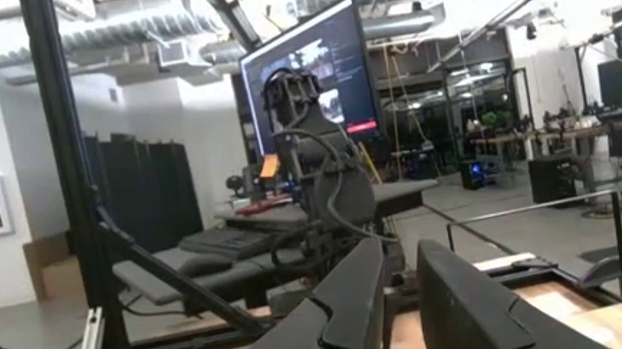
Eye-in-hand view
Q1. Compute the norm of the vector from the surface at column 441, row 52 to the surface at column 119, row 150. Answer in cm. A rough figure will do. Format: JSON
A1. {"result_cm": 369}

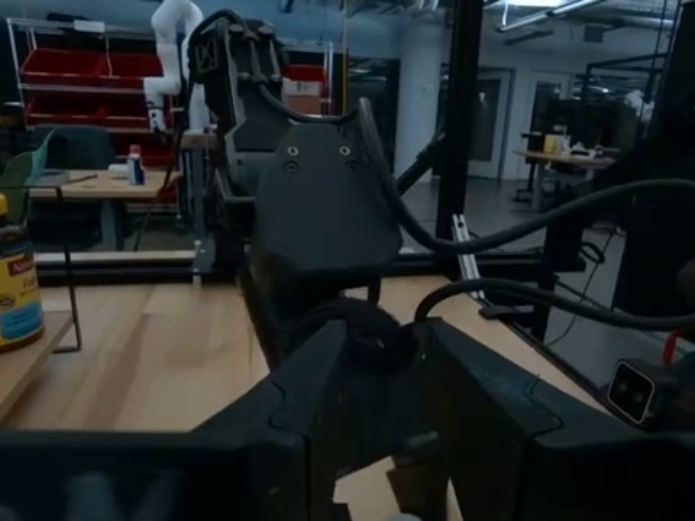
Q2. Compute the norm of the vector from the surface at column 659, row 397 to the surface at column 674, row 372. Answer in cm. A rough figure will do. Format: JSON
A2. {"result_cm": 5}

